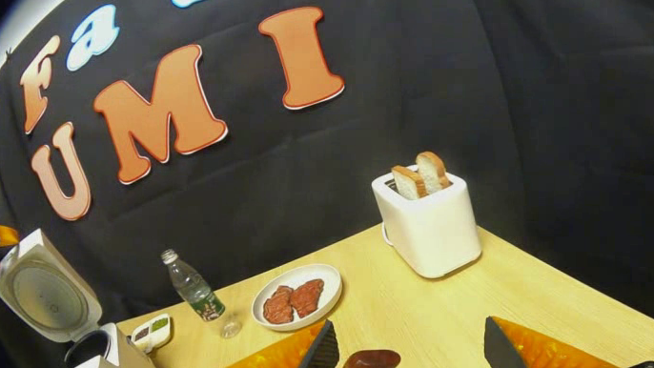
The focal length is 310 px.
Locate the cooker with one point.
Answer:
(77,336)

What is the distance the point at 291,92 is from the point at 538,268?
0.69 m

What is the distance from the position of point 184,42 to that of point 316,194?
23.44 inches

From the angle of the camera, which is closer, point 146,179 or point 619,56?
point 619,56

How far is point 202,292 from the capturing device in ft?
1.63

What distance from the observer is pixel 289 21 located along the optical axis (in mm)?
694

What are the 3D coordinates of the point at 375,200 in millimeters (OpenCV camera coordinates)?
(130, 52, 827)

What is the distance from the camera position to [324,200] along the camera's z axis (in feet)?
2.66

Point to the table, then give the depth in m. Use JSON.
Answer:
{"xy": [554, 307], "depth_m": 0.278}

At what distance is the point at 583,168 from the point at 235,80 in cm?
90.4

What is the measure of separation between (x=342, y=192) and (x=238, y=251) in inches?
13.49

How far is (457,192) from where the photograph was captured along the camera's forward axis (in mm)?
412

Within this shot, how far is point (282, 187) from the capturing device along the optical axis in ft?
2.59

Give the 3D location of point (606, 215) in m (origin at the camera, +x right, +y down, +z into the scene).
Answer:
(0.663, 0.089, 0.507)

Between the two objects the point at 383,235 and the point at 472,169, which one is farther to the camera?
the point at 472,169

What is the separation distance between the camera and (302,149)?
77.4 centimetres

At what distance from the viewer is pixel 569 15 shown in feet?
1.43

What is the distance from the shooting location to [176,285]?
484 mm
